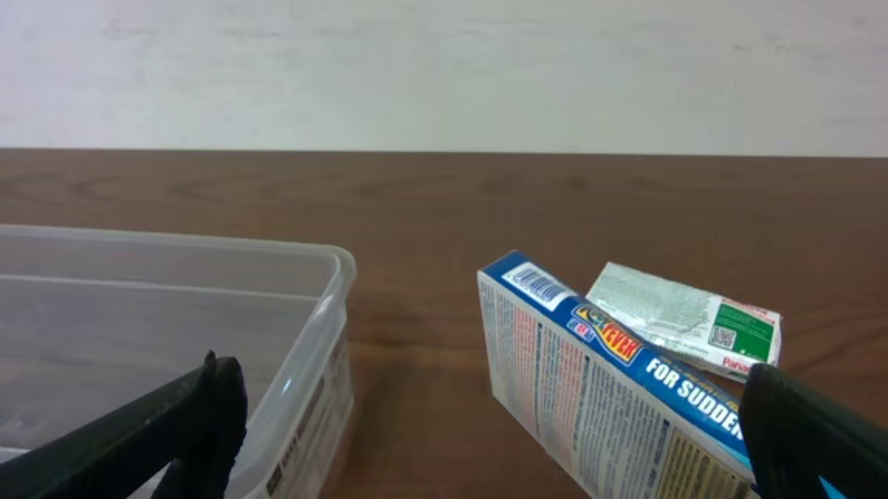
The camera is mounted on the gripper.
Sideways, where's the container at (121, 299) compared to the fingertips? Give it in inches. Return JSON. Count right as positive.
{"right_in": -8.9}
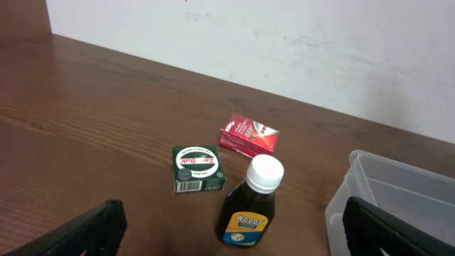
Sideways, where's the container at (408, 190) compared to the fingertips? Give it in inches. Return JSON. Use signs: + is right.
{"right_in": 9.6}
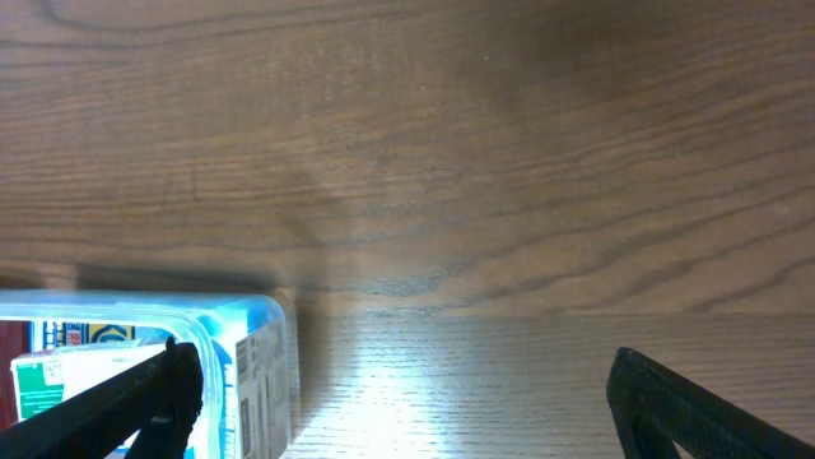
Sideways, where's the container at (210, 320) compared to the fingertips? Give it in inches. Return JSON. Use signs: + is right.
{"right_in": -4.1}
